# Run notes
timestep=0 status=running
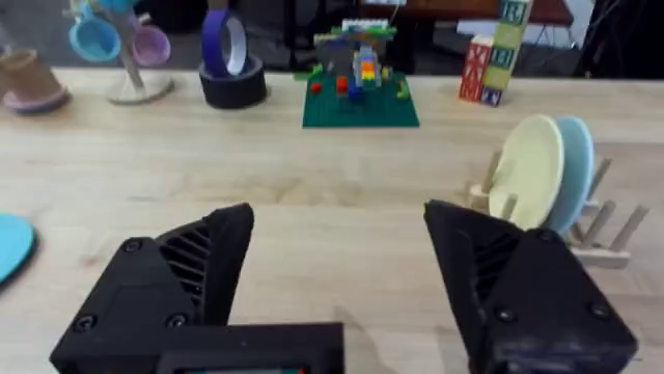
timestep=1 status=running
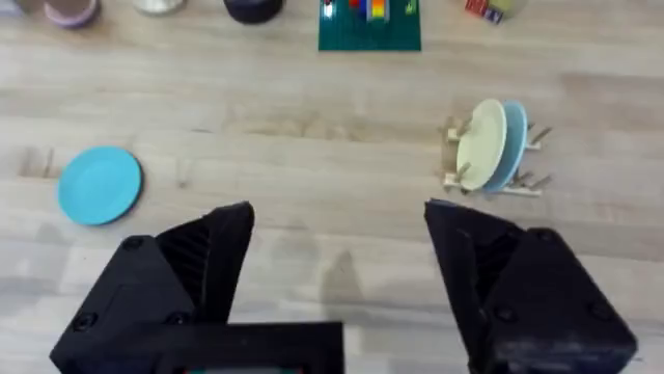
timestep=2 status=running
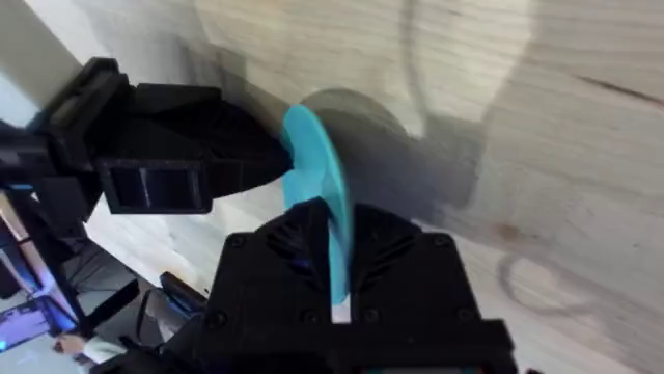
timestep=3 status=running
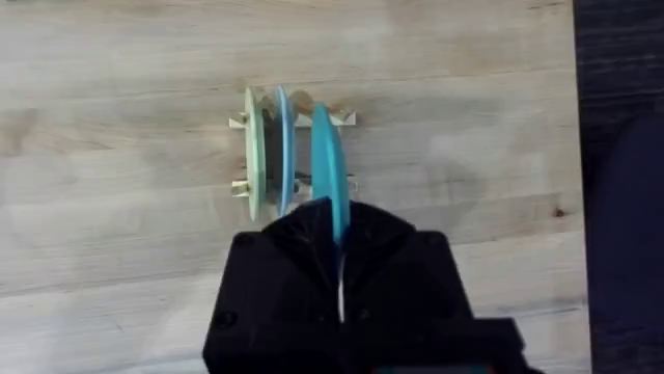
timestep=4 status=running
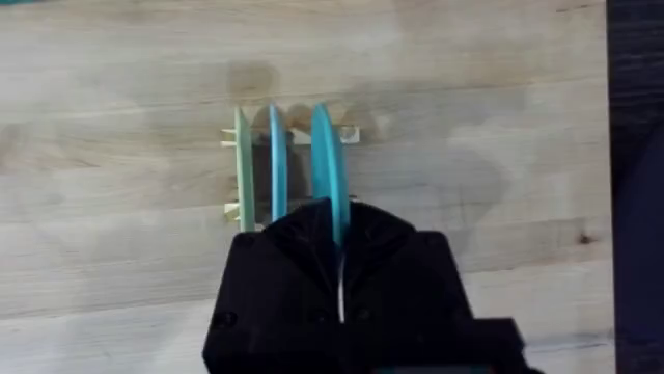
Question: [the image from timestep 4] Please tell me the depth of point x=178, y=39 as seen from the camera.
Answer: about 35.1 cm

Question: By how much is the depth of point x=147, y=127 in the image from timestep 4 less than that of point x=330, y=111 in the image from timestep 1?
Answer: 20.8 cm

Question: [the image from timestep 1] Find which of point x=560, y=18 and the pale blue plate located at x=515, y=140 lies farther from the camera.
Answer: point x=560, y=18

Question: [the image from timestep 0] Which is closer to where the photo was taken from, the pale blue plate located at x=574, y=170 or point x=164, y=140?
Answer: the pale blue plate located at x=574, y=170

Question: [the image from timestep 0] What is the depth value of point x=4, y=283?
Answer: about 33.6 cm

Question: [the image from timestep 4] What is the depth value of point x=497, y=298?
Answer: about 38.9 cm

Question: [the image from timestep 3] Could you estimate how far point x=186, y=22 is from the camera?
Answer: about 38.1 cm

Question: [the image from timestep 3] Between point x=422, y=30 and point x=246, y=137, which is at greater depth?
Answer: point x=422, y=30

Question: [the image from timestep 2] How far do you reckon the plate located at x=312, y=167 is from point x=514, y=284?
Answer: about 13.2 cm

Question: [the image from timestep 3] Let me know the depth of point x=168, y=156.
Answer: about 38.5 cm

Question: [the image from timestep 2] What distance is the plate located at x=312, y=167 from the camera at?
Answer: about 21.5 cm

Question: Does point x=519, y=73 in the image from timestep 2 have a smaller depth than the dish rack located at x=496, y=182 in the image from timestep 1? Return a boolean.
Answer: true

